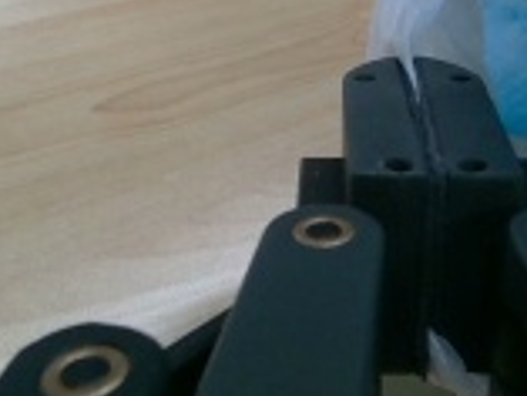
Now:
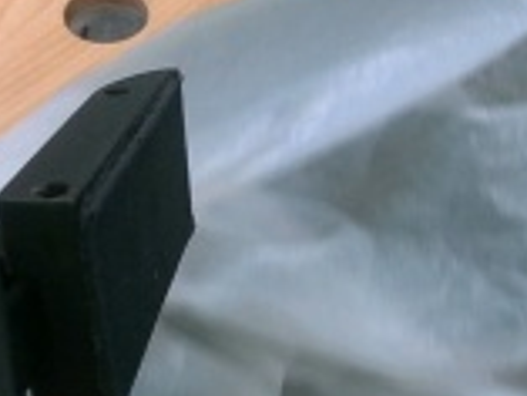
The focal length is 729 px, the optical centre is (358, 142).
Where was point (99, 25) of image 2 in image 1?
out of view
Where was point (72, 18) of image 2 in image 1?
out of view
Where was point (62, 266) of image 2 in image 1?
on the gripper
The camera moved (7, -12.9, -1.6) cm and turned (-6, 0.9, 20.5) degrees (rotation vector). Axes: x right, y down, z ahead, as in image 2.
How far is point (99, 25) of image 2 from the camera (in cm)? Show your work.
Match in image 1: out of view, so can't triangulate
Depth by eye ~ 43.6 cm
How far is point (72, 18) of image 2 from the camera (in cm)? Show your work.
Match in image 1: out of view, so can't triangulate
Depth by eye ~ 43.6 cm
